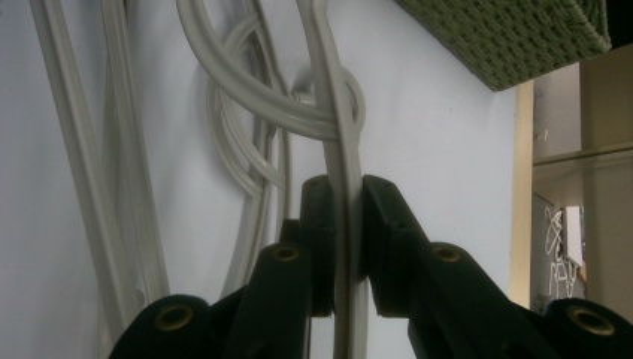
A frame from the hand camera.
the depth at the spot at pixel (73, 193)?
Maybe 172 mm.
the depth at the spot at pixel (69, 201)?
Maybe 171 mm.
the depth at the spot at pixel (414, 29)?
Maybe 350 mm.
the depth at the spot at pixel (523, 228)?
Maybe 444 mm.
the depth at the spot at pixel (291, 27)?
Maybe 262 mm.
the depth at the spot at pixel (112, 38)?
Maybe 188 mm.
